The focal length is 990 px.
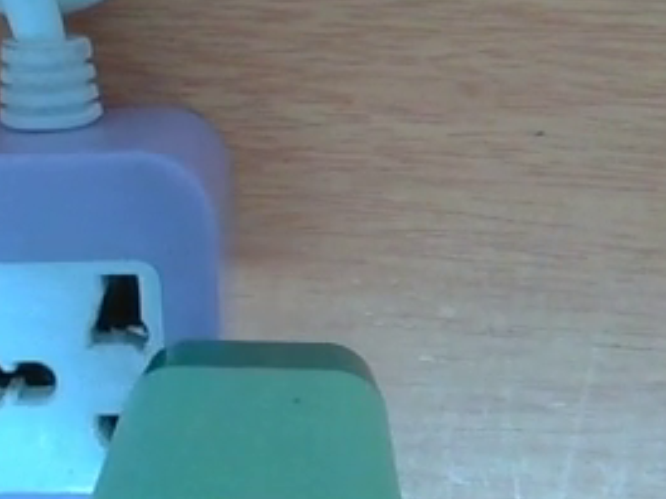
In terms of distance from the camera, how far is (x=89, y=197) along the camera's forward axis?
0.122m

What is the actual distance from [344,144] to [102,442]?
0.058m

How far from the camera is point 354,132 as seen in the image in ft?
0.500

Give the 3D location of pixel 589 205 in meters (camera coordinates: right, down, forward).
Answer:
(0.039, -0.007, 0.158)

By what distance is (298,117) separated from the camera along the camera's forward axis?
0.496ft

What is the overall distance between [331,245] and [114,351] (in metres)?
0.043

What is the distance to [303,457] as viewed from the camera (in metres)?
0.084

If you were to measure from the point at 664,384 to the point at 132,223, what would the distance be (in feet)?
0.313

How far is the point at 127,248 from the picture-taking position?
0.124 m

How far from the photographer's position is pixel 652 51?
0.498ft

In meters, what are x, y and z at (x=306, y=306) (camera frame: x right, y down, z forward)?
(-0.005, 0.009, 0.160)

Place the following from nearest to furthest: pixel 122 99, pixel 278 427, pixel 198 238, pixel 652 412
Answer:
pixel 278 427 < pixel 198 238 < pixel 122 99 < pixel 652 412

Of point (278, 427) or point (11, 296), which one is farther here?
point (11, 296)

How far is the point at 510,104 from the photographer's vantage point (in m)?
0.153

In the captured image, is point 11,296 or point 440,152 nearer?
point 11,296

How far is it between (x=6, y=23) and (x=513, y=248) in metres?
0.085

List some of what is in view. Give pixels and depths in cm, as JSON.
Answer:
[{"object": "purple power strip", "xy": [31, 331], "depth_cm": 12.7}]

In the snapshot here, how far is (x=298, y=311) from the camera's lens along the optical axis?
0.161m
